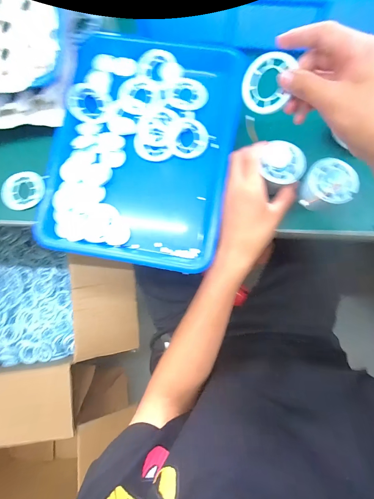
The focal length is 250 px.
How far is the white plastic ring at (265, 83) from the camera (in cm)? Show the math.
Edges: (269, 52), (269, 115)
True size: about 6.9 cm
Size in pixels = 115 - 52 = 63 px
Distance from the camera = focal length * true size / size in pixels = 250 * 6.9 / 63 = 27.4 cm
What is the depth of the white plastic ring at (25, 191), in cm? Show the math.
Edges: (0, 191), (44, 191)
True size: about 6.9 cm
Size in pixels = 44 - 0 = 44 px
Distance from the camera = focal length * true size / size in pixels = 250 * 6.9 / 44 = 39.2 cm
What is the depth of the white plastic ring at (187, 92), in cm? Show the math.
Edges: (166, 98), (208, 98)
True size: about 6.4 cm
Size in pixels = 208 - 166 = 42 px
Distance from the camera = focal length * true size / size in pixels = 250 * 6.4 / 42 = 38.1 cm
